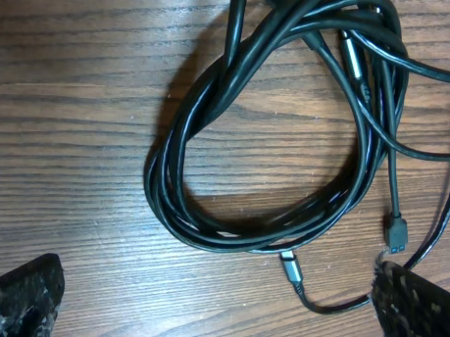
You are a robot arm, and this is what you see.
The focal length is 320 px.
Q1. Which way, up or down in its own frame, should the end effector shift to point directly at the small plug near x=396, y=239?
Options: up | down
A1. down

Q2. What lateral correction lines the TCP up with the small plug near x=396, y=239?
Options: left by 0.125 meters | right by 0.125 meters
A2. right by 0.125 meters

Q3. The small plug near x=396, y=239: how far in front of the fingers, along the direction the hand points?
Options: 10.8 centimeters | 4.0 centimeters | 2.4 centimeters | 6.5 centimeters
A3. 10.8 centimeters

